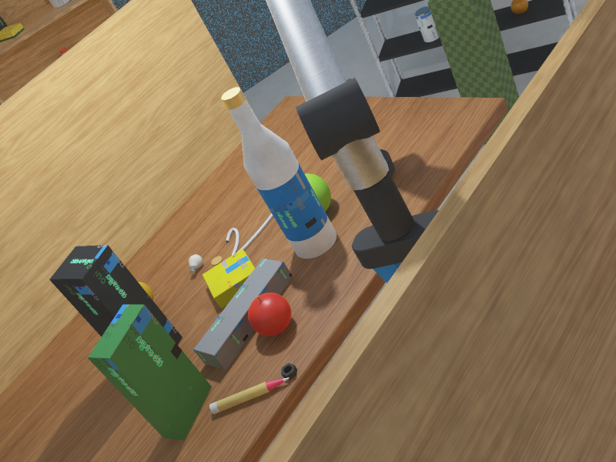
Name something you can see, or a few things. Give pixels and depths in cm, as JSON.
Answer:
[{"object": "box", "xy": [236, 315], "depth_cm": 108.7}]

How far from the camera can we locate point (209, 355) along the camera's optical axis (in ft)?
3.44

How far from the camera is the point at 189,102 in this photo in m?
1.66

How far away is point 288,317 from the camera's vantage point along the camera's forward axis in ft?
3.45

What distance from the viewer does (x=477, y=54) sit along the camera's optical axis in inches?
88.05

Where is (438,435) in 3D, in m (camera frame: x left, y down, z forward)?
(-0.116, 0.182, 0.642)

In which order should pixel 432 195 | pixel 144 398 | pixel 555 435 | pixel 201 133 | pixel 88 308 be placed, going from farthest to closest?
pixel 201 133 > pixel 432 195 > pixel 88 308 > pixel 144 398 > pixel 555 435

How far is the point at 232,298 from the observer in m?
1.12

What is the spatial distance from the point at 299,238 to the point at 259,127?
0.20 metres

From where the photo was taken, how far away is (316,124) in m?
0.67

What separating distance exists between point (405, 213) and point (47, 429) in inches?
28.57

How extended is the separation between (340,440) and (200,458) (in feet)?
1.55

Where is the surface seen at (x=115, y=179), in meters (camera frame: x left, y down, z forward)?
(0.415, -0.112, 1.549)

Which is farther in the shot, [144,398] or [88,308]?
[88,308]

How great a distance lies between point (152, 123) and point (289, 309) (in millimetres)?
719

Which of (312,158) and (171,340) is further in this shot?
(312,158)

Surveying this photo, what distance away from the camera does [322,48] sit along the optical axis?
28.39 inches

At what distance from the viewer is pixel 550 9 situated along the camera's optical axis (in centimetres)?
257.4
